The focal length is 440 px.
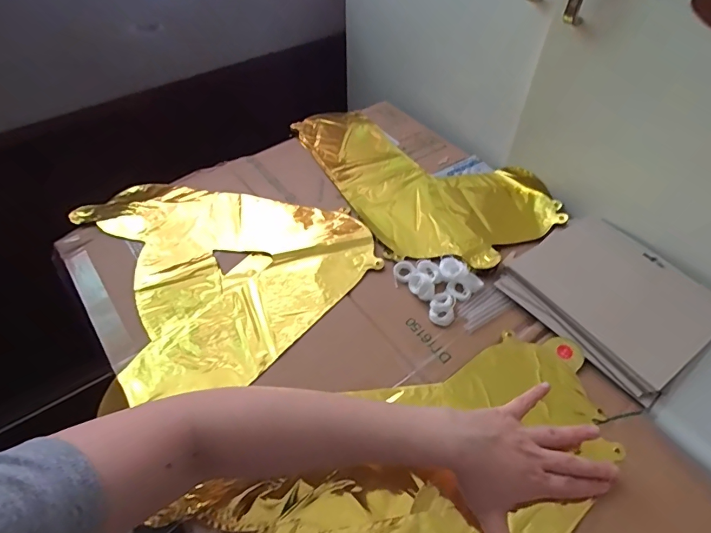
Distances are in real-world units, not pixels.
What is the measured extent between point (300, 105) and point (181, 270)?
0.718m

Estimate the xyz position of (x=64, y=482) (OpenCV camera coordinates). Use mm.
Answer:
(-160, 119, 239)

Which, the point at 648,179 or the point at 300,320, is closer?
the point at 300,320

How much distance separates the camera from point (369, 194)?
2.083ft

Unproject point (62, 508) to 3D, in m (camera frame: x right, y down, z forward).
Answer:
(-0.157, 0.130, 0.233)

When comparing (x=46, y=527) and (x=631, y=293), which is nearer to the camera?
(x=46, y=527)

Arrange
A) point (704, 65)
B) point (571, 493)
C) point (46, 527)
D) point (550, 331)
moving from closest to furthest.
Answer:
point (46, 527)
point (571, 493)
point (550, 331)
point (704, 65)

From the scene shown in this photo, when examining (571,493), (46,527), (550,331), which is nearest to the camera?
(46,527)

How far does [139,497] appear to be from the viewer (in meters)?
0.266

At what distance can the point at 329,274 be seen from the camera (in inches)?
20.94

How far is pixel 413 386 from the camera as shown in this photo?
1.446 ft

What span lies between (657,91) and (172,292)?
26.28 inches

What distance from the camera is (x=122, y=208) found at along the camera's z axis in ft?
2.037

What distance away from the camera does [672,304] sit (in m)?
0.581

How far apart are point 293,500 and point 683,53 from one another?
683mm

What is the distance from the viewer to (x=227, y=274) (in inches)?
20.96

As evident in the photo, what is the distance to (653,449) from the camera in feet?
1.337

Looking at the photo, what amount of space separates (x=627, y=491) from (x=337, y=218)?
1.407 ft

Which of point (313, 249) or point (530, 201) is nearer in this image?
point (313, 249)

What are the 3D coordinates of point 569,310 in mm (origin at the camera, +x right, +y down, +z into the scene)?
(308, 63, 627)

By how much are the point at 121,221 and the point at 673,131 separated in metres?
0.749

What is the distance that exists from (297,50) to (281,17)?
0.270 meters

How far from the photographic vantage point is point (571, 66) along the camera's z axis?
526 millimetres
